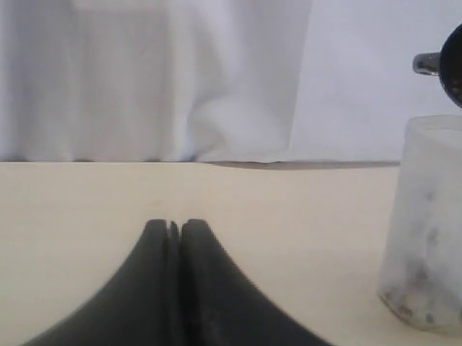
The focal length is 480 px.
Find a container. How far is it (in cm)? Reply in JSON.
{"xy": [444, 204], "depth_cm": 34.5}
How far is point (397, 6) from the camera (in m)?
0.61
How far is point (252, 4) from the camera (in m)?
0.59
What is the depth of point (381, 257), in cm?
48.4
